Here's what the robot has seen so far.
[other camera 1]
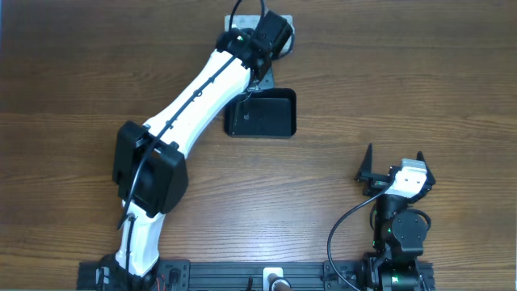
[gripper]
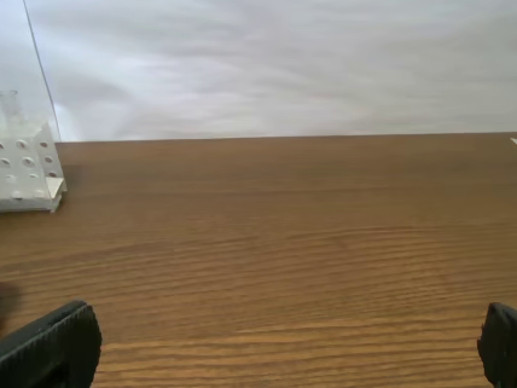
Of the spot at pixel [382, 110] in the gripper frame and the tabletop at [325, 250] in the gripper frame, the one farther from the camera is the spot at pixel [382, 110] in the gripper frame.
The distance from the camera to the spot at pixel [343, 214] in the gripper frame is 44.9 centimeters.
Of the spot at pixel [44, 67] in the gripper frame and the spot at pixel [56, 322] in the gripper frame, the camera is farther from the spot at pixel [44, 67] in the gripper frame.
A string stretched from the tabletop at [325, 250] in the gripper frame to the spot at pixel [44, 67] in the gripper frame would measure 45.0 centimeters.
